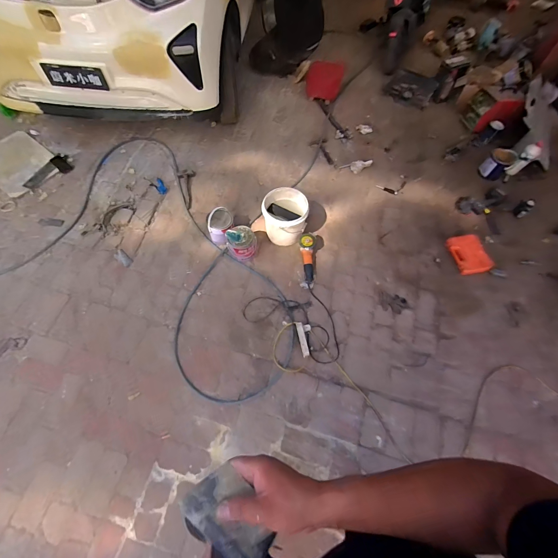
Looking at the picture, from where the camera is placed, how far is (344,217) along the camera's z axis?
182.4 centimetres

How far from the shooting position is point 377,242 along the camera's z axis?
1.752 metres

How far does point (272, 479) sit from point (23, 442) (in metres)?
1.526

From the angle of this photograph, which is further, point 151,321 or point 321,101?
point 321,101

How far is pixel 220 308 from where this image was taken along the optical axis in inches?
60.88

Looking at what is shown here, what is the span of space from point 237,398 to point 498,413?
1.245m

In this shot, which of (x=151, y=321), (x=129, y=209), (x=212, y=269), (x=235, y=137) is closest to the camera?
(x=151, y=321)

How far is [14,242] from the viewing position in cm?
168.5

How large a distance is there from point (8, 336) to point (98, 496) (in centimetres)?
91.6

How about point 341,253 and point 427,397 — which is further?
point 341,253

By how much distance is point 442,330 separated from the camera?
1.528 metres

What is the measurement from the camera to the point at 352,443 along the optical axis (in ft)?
4.272

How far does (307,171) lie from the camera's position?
6.486 ft

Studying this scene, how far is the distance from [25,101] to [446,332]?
283.5 cm

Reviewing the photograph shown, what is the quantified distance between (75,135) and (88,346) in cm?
156.0

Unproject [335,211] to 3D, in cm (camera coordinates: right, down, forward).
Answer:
(36.7, -43.9, 184.5)

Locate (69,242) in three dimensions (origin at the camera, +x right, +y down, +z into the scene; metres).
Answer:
(-1.255, -0.219, 1.709)

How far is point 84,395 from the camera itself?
137.1 cm

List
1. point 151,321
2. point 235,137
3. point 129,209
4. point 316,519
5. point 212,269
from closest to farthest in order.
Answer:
point 316,519 → point 151,321 → point 212,269 → point 129,209 → point 235,137

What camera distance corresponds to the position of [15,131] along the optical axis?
204.6cm

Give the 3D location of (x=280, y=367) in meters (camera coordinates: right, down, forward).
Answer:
(0.009, 0.439, 1.423)

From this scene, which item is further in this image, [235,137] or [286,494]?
[235,137]

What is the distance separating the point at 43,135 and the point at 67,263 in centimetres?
108.6
